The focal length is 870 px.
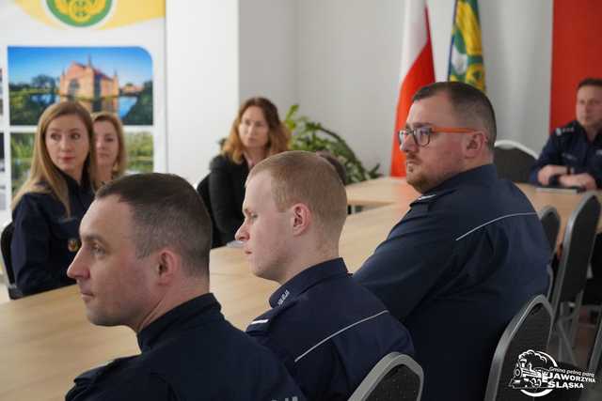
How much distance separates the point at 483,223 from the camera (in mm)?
2232

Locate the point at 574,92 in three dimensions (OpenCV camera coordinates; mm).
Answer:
(2157, -854, 6848)

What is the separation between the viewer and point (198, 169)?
7.30 m

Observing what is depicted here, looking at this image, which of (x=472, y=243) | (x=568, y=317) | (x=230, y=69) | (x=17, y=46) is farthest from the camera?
(x=230, y=69)

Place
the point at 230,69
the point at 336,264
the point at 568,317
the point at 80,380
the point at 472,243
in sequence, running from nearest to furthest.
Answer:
the point at 80,380 → the point at 336,264 → the point at 472,243 → the point at 568,317 → the point at 230,69

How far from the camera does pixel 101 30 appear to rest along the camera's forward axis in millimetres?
5574

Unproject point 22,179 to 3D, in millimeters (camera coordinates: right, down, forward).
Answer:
(-1737, -129, 5402)

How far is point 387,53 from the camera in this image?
24.8 feet

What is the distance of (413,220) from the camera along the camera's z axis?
2.27 metres

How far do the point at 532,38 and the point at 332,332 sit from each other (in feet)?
19.4

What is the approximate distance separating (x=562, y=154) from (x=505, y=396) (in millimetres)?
3889

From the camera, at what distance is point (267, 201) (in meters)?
1.79

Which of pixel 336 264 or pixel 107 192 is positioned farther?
pixel 336 264

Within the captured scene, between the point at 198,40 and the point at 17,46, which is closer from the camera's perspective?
the point at 17,46

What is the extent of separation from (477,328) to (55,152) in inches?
77.0

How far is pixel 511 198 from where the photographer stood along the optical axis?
2.37 metres

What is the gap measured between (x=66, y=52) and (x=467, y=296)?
13.1 feet

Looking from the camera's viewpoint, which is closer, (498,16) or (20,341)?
(20,341)

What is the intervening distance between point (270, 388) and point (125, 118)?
4.46 meters

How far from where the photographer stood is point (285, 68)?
7.73m

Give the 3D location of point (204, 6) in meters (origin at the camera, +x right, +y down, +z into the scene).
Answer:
(-0.79, -1.59, 7.09)

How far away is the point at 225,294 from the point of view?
2.76m

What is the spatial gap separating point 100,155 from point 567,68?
418 centimetres
